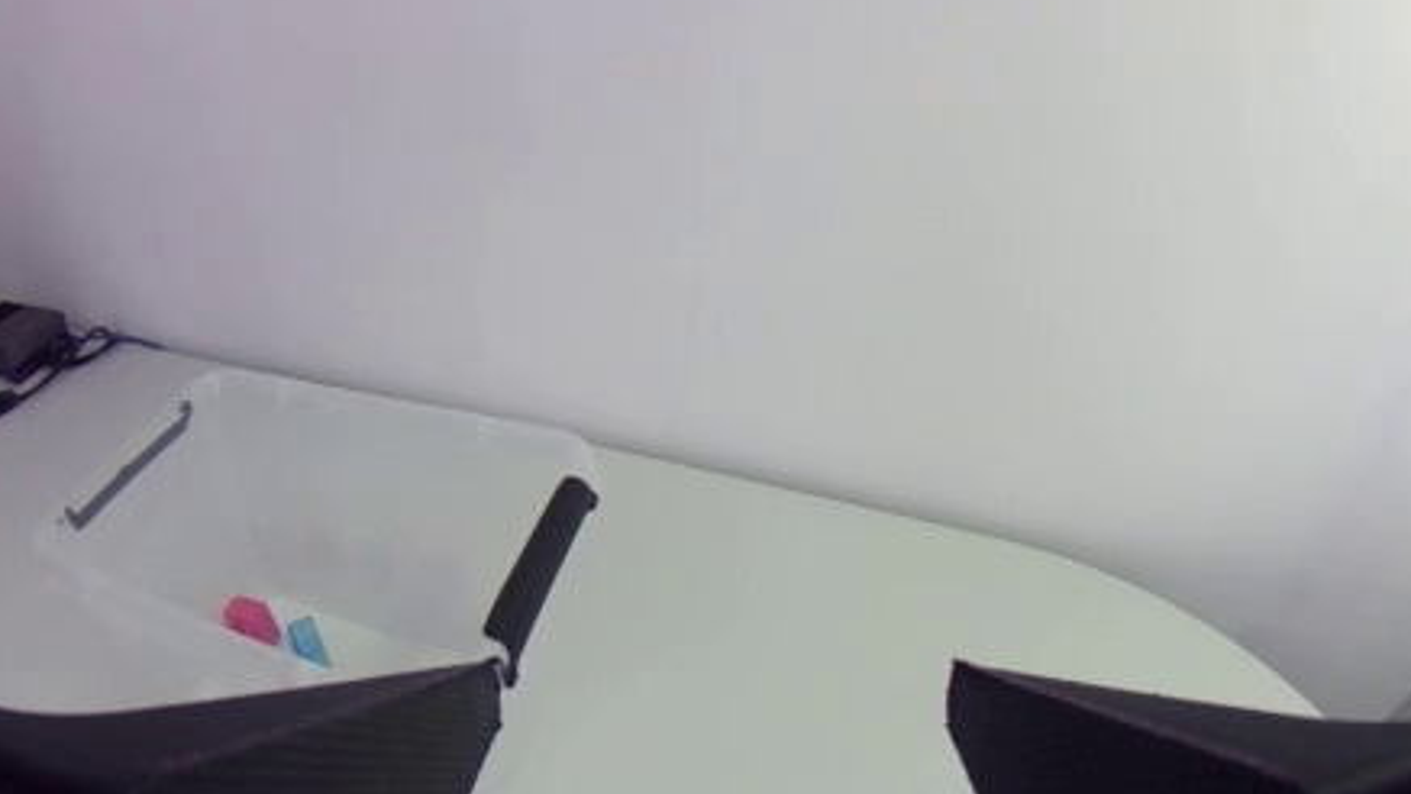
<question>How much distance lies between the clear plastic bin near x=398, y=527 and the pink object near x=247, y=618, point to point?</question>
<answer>13.5 cm</answer>
